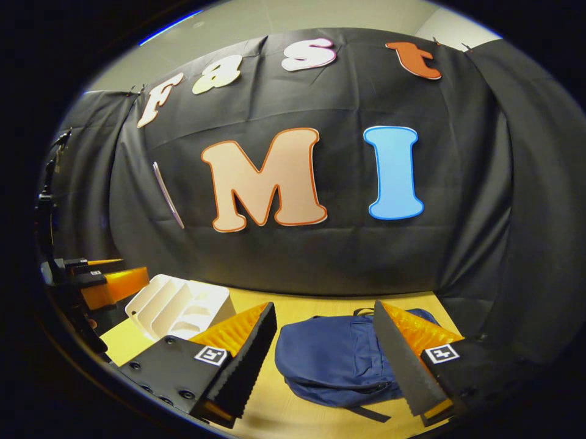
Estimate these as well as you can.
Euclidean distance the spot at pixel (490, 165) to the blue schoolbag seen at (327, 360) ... 91.8 centimetres
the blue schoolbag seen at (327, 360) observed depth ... 37.7 centimetres
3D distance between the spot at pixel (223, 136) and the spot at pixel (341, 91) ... 41.9 centimetres
